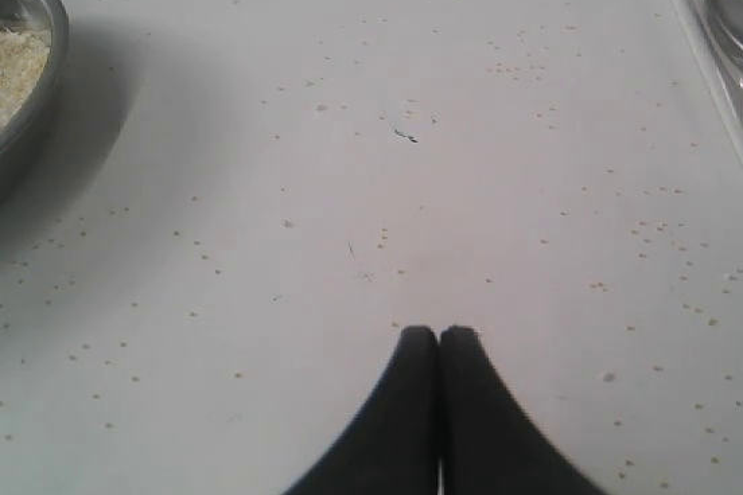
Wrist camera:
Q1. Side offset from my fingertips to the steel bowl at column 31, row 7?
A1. The off-center distance of the steel bowl at column 31, row 7 from the gripper centerline is 8.6 inches to the left.

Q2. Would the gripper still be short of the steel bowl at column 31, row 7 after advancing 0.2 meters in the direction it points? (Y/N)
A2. Y

